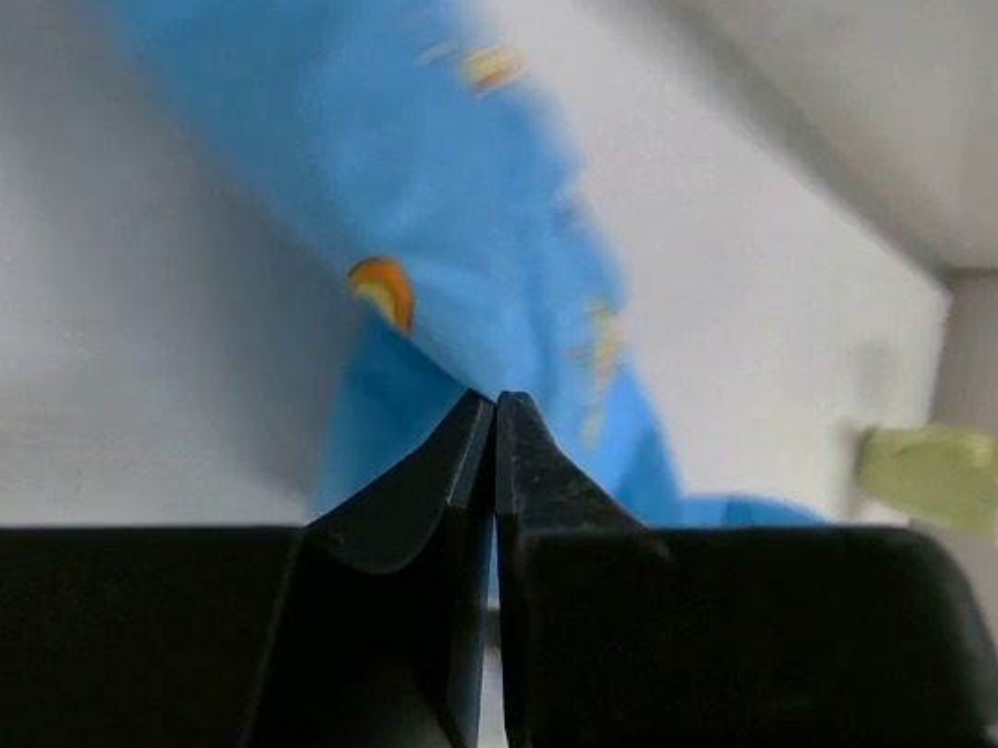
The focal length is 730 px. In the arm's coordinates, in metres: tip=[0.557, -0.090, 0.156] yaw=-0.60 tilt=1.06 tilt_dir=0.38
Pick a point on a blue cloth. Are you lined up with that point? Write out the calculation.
Blue cloth: at (281, 0)
Where the gripper would land, going straight down: (246, 356)
Error right in the image ≈ -0.005 m, ignoring height (the point only appears right of the landing spot because of the viewpoint)
Error up in the image ≈ 0.101 m
Image right, in the arm's axes = (cos(yaw), sin(yaw)) = (cos(-0.60), sin(-0.60)) = (0.825, -0.565)
Image up, in the arm's axes = (-sin(yaw), cos(yaw)) = (0.565, 0.825)
Move = error right × image right + error up × image up = -0.005 × (0.825, -0.565) + 0.101 × (0.565, 0.825) = (0.053, 0.086) m
Goal = tip + move = (0.557, -0.090) + (0.053, 0.086) = (0.610, -0.004) m
Length of the move = √(0.053² + 0.086²) = 0.101 m
Lined up (within 0.02 m)? 0.101 ≥ 0.02, so no
